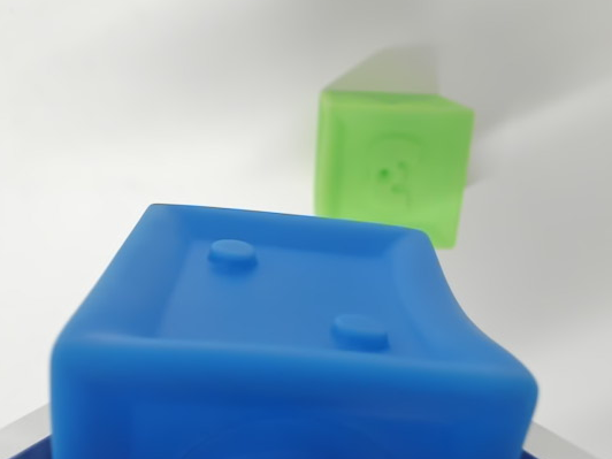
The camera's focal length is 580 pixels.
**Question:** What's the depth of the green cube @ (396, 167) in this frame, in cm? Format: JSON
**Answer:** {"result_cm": 22.1}

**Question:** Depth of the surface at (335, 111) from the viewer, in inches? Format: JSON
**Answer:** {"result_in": 8.4}

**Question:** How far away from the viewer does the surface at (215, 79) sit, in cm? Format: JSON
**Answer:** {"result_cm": 25.7}

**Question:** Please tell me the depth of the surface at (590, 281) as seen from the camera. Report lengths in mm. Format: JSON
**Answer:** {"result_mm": 292}

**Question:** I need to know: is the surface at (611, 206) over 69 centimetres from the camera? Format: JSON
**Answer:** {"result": false}

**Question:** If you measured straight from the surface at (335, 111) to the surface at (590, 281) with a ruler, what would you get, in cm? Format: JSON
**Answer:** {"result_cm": 16.6}

